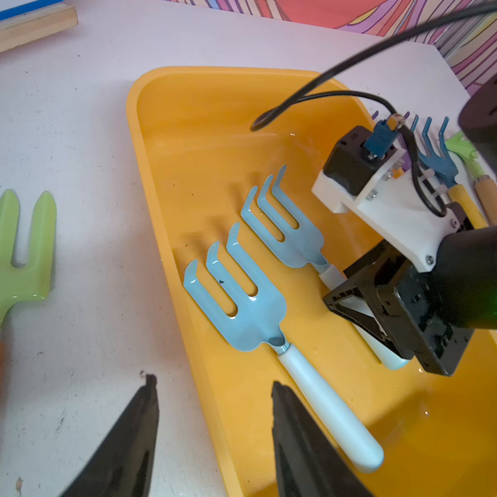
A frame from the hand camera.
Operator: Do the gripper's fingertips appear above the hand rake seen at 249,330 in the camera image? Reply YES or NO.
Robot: NO
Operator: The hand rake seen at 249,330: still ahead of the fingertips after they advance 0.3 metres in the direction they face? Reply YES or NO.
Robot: NO
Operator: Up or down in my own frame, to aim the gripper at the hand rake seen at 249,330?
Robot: down
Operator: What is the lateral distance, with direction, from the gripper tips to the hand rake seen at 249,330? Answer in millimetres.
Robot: 31 right
